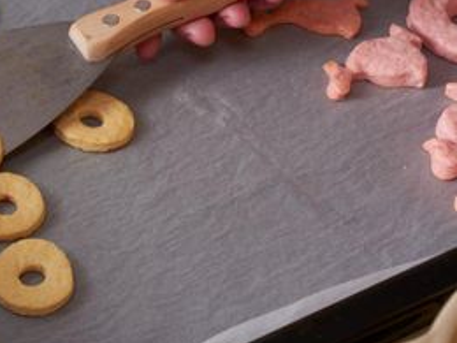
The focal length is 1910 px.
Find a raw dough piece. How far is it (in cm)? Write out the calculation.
Position in the image: (315, 14)
Edges: (243, 29), (366, 6)
Apparent size = √((366 − 243)² + (29 − 6)²) = 125 px
True size ≈ 6.9 cm
Depth = focal length × true size / apparent size = 1910 × 6.9 / 125 = 105.4 cm
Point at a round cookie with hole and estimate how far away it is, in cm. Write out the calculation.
Position in the image: (95, 124)
Edges: (53, 125), (134, 122)
Apparent size = √((134 − 53)² + (125 − 122)²) = 81 px
True size ≈ 4.2 cm
Depth = focal length × true size / apparent size = 1910 × 4.2 / 81 = 99.0 cm
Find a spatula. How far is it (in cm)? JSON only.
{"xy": [87, 46], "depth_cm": 101.1}
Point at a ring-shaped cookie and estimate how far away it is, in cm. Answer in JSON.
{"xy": [37, 264], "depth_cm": 94.0}
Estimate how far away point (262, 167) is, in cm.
99.0
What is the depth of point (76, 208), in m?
0.97
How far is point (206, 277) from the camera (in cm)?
94.2
